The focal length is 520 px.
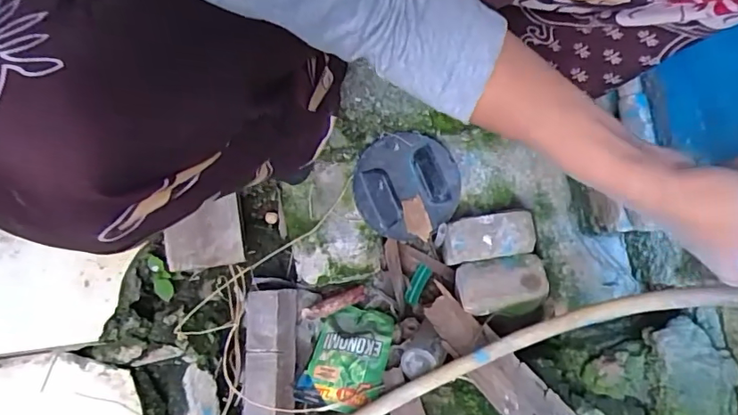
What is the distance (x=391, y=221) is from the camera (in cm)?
68.2

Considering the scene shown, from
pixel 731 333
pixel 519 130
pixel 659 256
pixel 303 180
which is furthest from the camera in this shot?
pixel 303 180

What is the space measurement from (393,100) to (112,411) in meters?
0.502

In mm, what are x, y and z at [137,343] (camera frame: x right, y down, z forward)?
(-278, 164, 627)

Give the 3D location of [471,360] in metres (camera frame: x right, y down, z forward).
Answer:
(0.120, 0.178, 0.608)

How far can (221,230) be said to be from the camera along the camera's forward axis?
613 millimetres

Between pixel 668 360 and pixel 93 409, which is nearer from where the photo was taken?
pixel 668 360

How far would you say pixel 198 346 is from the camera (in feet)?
2.150

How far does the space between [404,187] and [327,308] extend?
19.2 centimetres

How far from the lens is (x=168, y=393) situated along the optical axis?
64.9cm

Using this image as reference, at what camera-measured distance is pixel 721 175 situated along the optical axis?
0.329 metres

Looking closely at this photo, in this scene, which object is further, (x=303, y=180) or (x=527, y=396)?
(x=303, y=180)

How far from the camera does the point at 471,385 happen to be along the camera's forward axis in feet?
2.054

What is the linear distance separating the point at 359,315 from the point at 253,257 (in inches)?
6.82

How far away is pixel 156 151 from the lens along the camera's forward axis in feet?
0.938

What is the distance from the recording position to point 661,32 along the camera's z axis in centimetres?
39.3

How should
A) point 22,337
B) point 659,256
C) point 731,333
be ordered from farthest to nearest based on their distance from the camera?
point 22,337 → point 659,256 → point 731,333

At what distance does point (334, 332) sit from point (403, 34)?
43.7 centimetres

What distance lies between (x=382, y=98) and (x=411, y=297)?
0.300 meters

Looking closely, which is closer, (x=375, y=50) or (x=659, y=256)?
(x=375, y=50)

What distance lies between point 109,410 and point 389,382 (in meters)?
0.329

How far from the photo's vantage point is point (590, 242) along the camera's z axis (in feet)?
2.197

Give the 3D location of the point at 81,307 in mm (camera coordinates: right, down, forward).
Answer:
(-526, 183, 953)
